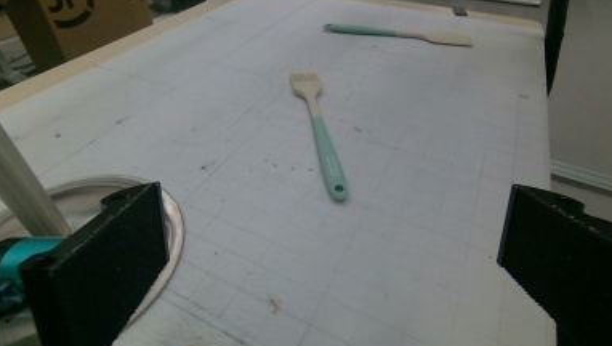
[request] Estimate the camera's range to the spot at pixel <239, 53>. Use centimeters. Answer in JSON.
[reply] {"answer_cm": 45.5}
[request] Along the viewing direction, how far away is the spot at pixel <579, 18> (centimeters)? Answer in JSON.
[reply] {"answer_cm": 235.2}
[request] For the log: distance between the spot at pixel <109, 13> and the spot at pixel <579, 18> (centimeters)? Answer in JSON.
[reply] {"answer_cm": 283.7}
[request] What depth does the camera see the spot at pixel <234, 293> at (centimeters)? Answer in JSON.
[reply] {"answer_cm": 20.6}
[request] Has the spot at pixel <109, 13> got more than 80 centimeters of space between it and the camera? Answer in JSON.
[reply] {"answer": true}
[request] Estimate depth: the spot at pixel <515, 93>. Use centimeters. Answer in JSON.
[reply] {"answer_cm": 38.8}
